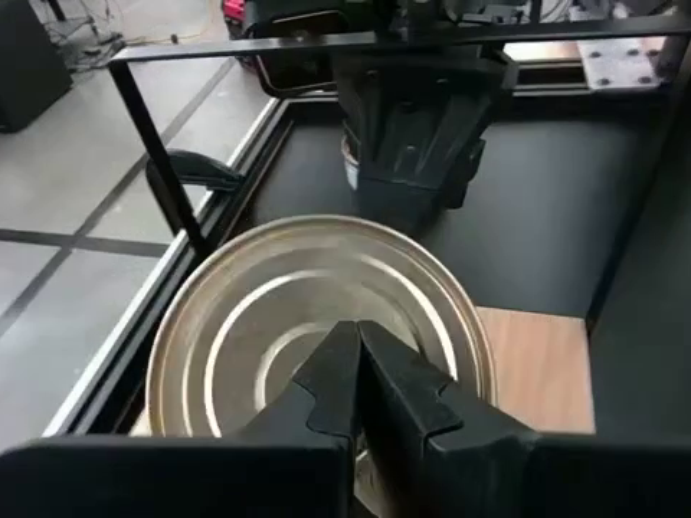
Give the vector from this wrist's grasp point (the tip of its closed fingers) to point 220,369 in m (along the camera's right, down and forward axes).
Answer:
(-0.042, 0.014, 0.033)

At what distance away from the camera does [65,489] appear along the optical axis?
0.108 feet

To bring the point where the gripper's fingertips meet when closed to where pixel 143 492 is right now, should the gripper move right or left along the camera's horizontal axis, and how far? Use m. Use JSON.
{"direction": "left", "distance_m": 0.019}

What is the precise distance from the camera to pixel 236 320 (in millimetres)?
145

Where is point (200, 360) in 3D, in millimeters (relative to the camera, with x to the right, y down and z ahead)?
(-45, 32, 143)

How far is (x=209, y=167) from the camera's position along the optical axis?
0.38m

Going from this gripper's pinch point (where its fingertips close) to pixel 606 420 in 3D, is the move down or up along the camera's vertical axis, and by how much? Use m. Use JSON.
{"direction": "down", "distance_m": 0.059}

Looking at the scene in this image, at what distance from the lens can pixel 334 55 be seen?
0.17m

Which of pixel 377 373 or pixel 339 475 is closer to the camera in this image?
pixel 339 475

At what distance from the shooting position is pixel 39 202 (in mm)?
2045

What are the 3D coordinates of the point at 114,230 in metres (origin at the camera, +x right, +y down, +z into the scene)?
(-0.921, -0.112, 1.801)

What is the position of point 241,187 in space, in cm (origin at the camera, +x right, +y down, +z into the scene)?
(-9.0, -6.1, 39.6)

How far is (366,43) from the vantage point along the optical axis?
156mm

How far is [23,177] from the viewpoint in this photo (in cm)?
221.7

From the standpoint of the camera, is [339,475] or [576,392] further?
[576,392]

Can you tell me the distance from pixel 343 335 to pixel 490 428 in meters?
0.04

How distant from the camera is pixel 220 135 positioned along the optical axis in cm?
223.3

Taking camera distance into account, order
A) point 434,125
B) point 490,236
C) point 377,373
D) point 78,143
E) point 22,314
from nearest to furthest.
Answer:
point 377,373 < point 434,125 < point 490,236 < point 22,314 < point 78,143

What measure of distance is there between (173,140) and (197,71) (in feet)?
2.81

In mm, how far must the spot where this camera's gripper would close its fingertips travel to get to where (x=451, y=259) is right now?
223

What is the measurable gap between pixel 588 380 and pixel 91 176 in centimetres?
237.9

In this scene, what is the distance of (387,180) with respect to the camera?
0.549ft

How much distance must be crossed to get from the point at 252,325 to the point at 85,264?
1.80m

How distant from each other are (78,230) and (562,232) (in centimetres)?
195.7

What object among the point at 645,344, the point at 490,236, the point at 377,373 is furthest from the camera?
the point at 490,236
